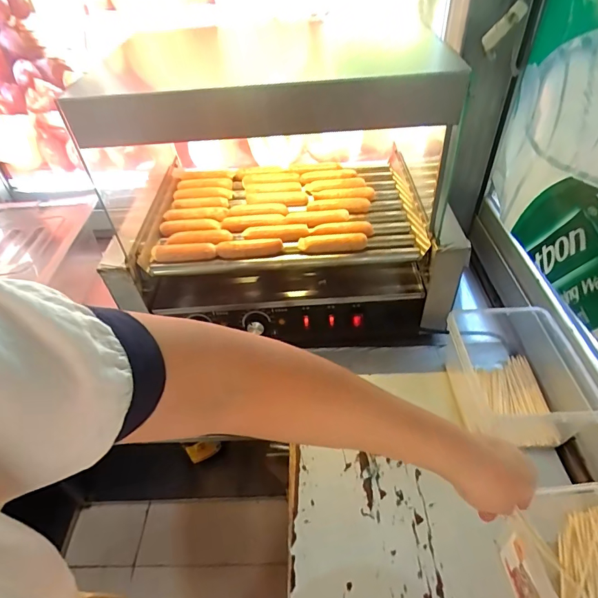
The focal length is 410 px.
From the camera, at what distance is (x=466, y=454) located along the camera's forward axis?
328mm

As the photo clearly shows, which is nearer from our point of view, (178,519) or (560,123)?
(560,123)

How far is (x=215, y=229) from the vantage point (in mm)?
733

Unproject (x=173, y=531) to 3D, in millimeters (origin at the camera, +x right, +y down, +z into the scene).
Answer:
(-400, 739, 1289)

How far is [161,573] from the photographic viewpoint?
1216 millimetres

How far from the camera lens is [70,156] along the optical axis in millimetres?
1026

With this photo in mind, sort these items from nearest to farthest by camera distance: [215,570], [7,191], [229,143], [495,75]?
[495,75] < [229,143] < [7,191] < [215,570]

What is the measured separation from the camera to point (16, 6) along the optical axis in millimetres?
898

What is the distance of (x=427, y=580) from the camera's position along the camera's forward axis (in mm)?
496

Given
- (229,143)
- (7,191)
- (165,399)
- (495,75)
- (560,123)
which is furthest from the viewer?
(7,191)

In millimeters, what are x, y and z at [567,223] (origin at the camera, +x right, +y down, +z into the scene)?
(375, -105, 567)

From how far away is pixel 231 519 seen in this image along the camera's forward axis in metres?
1.297

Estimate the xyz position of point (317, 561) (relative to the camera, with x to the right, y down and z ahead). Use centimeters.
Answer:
(2.3, 33.5, 51.7)

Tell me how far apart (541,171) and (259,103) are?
0.448 metres

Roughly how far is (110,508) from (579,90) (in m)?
1.604

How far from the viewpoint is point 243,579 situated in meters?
1.199

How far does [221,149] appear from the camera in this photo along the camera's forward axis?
0.934 meters

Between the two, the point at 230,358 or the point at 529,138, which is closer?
the point at 230,358

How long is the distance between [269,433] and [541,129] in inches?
23.97

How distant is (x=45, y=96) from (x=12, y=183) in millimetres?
283

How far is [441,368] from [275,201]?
1.459 ft

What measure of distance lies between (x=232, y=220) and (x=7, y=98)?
0.688 metres

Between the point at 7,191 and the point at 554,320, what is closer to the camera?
the point at 554,320
